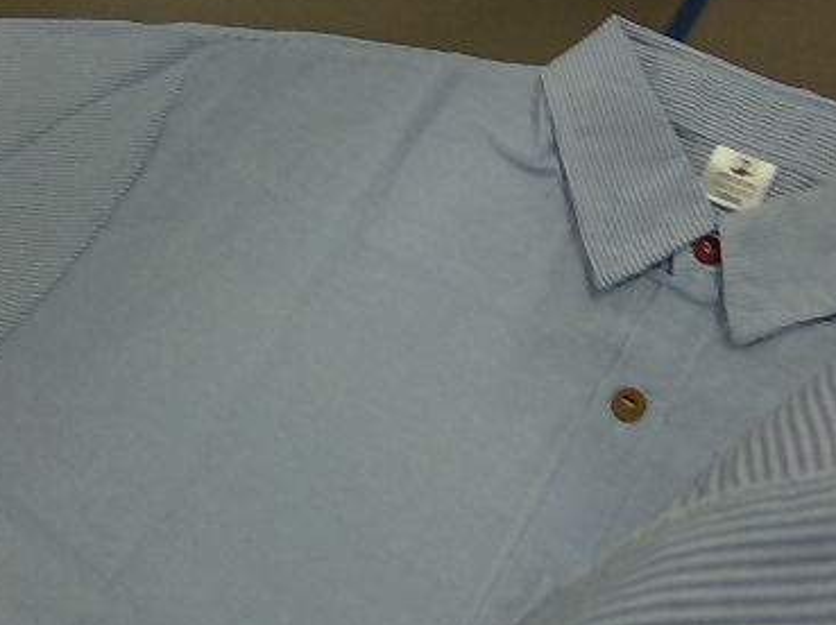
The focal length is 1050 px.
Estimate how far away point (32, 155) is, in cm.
52.8
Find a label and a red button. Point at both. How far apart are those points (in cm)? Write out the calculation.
Label: pixel (739, 180), depth ≈ 43.3 cm
Red button: pixel (707, 247), depth ≈ 42.3 cm
Gap across the image ≈ 3.2 cm
Depth gap = 43.3 - 42.3 = 1.0 cm
Total distance = √(gap across the image² + depth gap²) = √(3.2² + 1.0²) = 3.4 cm
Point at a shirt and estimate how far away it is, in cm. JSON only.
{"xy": [266, 322], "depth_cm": 45.5}
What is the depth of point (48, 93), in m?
0.542
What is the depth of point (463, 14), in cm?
50.2
